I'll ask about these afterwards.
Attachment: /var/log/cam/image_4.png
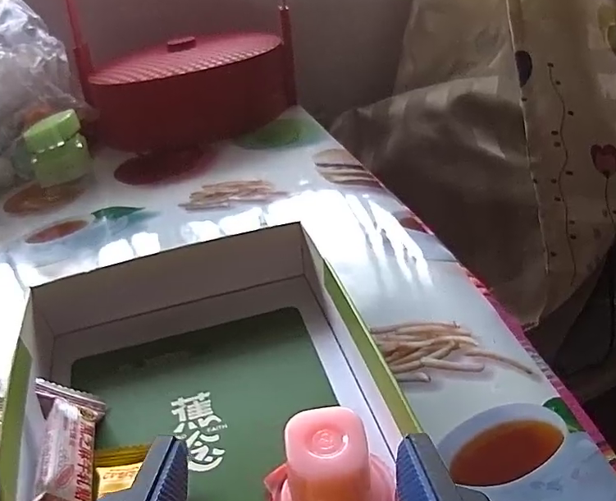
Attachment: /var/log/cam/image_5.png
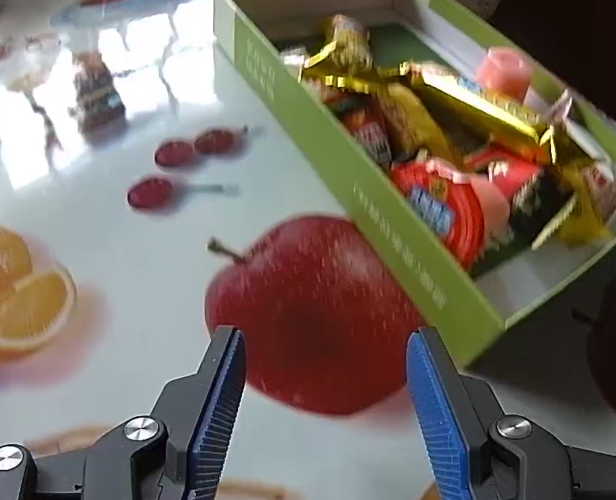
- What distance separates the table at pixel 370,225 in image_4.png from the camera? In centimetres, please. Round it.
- The estimated depth of the table at pixel 370,225 in image_4.png from the camera is 32cm.
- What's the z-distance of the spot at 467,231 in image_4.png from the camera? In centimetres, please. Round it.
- The spot at 467,231 in image_4.png has a depth from the camera of 61cm.
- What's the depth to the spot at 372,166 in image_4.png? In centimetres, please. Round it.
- The spot at 372,166 in image_4.png is at a depth of 67cm.
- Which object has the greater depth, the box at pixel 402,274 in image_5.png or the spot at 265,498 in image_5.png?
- Between the spot at 265,498 in image_5.png and the box at pixel 402,274 in image_5.png, the one that lies farther from the camera is the box at pixel 402,274 in image_5.png.
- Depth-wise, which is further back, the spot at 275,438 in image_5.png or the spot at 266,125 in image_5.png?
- Ranking the spot at 275,438 in image_5.png and the spot at 266,125 in image_5.png by depth, the farther comes out as the spot at 266,125 in image_5.png.
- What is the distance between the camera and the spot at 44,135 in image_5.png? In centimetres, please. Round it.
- The distance between the lens and the spot at 44,135 in image_5.png is 21cm.
